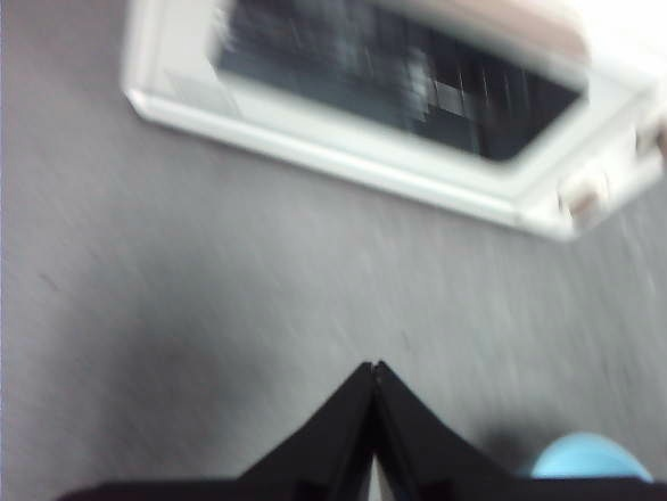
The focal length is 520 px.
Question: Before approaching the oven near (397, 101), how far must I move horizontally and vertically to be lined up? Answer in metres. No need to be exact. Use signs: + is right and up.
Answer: (0.01, 0.06)

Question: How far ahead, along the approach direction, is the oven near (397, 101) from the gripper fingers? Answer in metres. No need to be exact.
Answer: 0.24

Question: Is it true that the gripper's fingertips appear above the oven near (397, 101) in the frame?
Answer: no

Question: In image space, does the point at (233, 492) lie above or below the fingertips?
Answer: below

